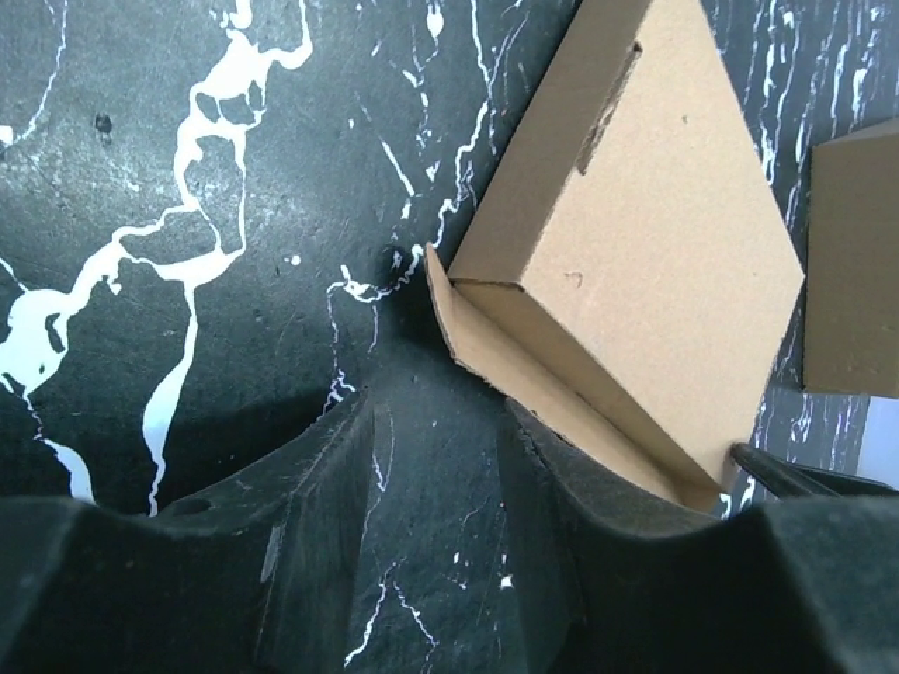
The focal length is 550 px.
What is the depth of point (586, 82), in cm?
17.1
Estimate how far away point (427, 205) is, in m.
0.165
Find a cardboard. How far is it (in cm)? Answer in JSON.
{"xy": [853, 216], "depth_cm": 37.1}
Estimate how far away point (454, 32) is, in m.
0.163
